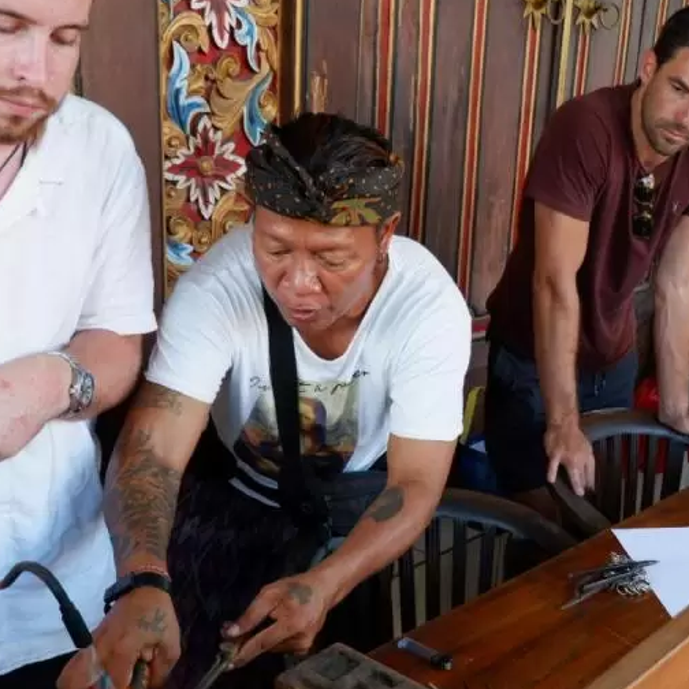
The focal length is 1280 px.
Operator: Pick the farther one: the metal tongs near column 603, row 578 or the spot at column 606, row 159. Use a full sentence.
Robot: For the metal tongs near column 603, row 578 versus the spot at column 606, row 159, the deeper object is the spot at column 606, row 159.
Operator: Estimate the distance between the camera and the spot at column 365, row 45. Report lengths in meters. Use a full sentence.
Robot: The estimated depth of the spot at column 365, row 45 from the camera is 2.60 m.
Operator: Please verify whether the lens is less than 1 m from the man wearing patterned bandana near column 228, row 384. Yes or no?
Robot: No.
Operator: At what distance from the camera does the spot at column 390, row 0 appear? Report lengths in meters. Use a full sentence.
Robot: The photo places the spot at column 390, row 0 at a depth of 2.62 m.
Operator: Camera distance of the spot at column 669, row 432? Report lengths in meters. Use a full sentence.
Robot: The spot at column 669, row 432 has a depth from the camera of 2.34 m.
